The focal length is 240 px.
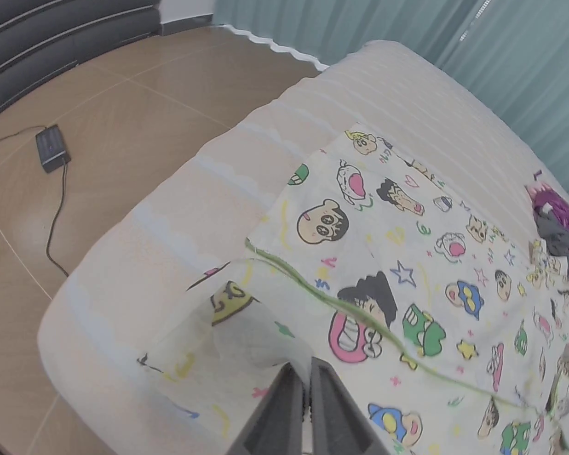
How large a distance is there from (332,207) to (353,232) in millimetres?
30

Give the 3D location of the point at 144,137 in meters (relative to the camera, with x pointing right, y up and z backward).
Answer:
(-0.495, 0.319, -0.755)

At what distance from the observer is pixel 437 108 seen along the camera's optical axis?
0.495 m

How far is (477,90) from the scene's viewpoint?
1.031m

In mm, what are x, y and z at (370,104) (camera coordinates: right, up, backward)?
(146, 217, -374)

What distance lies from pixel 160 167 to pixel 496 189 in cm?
88.7

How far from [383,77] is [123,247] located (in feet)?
2.010

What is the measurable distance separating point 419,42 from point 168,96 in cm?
137.3

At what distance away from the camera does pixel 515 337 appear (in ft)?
0.604

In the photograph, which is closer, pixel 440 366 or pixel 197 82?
pixel 440 366

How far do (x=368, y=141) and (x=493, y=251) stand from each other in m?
0.236

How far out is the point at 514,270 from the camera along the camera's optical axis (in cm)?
25.3

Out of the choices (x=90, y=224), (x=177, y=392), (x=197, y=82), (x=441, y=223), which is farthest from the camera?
(x=197, y=82)

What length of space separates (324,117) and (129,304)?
0.303 meters

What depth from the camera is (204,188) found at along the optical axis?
19.9cm

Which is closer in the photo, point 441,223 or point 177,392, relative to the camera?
point 177,392

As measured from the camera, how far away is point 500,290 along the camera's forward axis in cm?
22.4

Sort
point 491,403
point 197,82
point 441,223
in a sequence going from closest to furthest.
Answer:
1. point 491,403
2. point 441,223
3. point 197,82

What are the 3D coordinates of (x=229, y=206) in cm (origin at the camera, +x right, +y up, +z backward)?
(-4.4, 1.7, -19.1)

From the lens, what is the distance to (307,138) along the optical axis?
0.267 metres

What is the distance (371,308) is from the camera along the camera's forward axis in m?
0.157

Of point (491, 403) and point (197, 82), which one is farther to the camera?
point (197, 82)

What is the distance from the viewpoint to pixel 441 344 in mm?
157
